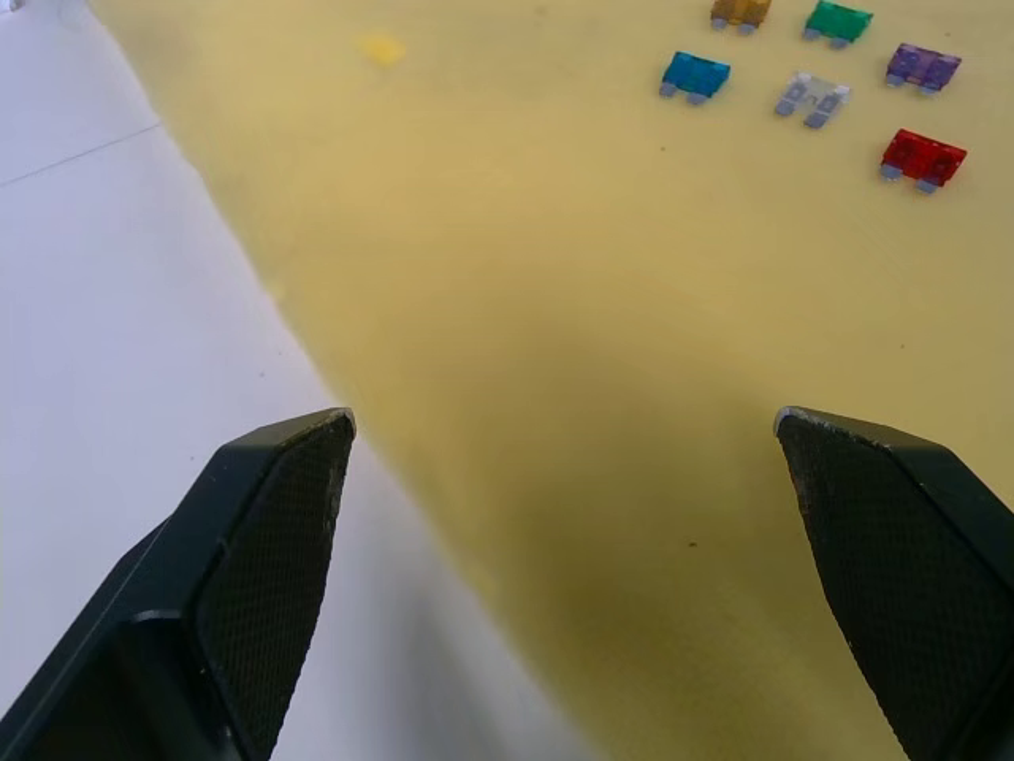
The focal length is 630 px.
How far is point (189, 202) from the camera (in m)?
0.19
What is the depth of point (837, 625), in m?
0.08
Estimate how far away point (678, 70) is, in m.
0.20
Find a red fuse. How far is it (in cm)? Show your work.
Location: (916, 157)
Edge pixels: (916, 179), (929, 140)
Span in pixels = √((929 − 916)² + (179 − 140)²) = 41 px
Physical span ≈ 1.1 cm
Distance from the camera = focal length × physical span / span in pixels = 630 × 1.1 / 41 = 16.9 cm
